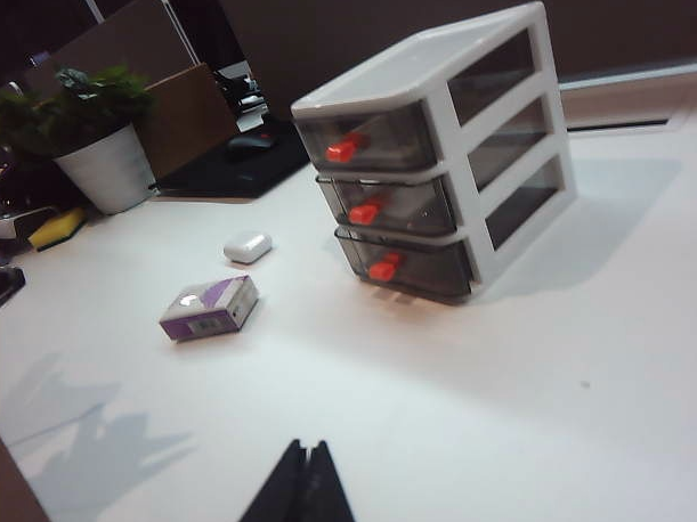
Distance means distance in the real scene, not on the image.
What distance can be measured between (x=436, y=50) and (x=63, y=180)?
95.4 cm

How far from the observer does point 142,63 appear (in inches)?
51.71

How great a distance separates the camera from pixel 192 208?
0.88m

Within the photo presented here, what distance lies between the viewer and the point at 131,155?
1.02 meters

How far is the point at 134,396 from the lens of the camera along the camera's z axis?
44.5 centimetres

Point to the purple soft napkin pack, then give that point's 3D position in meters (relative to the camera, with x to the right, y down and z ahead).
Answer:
(210,309), at (-0.122, 0.043, 0.462)

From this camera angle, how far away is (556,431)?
0.884 ft

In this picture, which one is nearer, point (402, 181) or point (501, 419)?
point (501, 419)

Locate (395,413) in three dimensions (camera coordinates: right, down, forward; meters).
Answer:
(0.029, 0.094, 0.321)

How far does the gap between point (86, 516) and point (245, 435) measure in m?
0.11

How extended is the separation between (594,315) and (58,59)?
5.363ft

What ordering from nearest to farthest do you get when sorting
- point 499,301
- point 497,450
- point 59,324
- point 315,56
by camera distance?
point 497,450 < point 499,301 < point 59,324 < point 315,56

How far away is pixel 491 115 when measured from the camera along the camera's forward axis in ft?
1.18

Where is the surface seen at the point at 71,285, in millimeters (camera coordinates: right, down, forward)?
(-400, 35, 762)

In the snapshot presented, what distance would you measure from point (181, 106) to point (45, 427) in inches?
32.15

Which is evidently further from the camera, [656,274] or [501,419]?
[656,274]

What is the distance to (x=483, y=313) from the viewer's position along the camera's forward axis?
37.0cm

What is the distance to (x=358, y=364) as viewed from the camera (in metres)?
0.37
